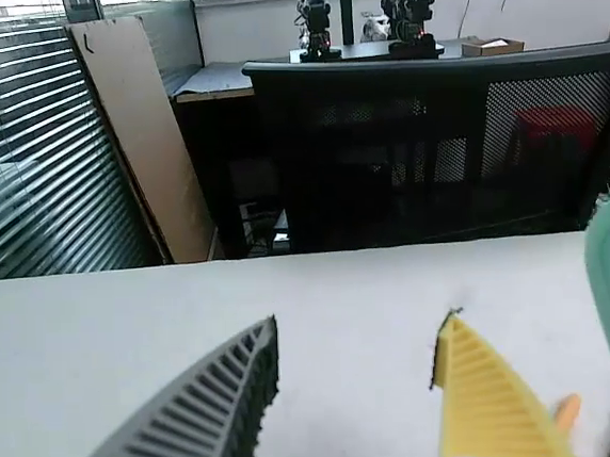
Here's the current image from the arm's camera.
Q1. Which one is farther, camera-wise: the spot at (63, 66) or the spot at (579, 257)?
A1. The spot at (63, 66)

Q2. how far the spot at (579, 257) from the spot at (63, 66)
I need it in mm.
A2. Around 978 mm

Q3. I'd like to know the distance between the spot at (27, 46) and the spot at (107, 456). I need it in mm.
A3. Around 1009 mm

